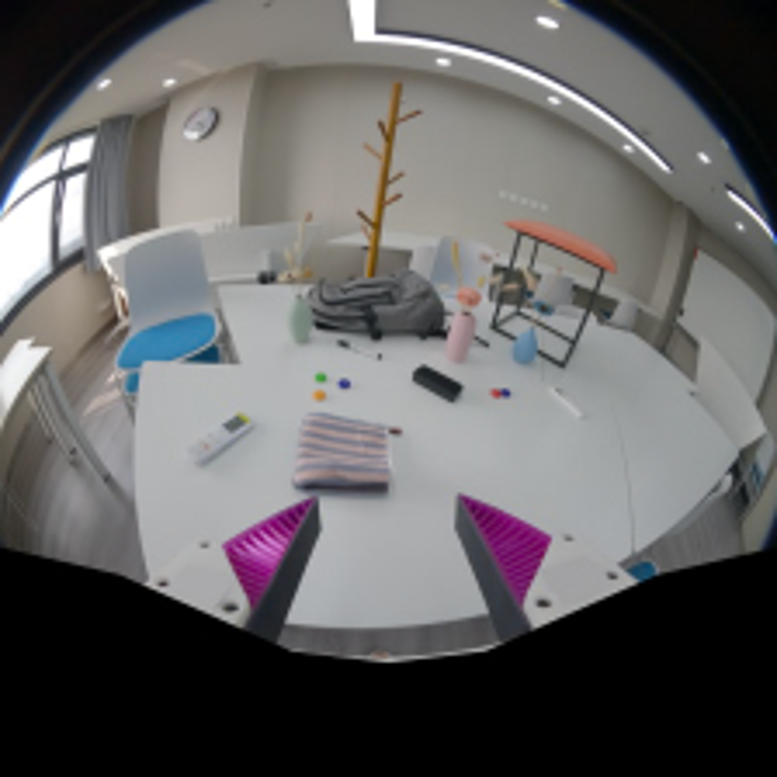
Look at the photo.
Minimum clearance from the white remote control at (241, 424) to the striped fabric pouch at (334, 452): 11 centimetres
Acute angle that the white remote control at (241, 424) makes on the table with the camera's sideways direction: 59 degrees
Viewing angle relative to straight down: 52 degrees
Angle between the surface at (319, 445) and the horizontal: 5 degrees
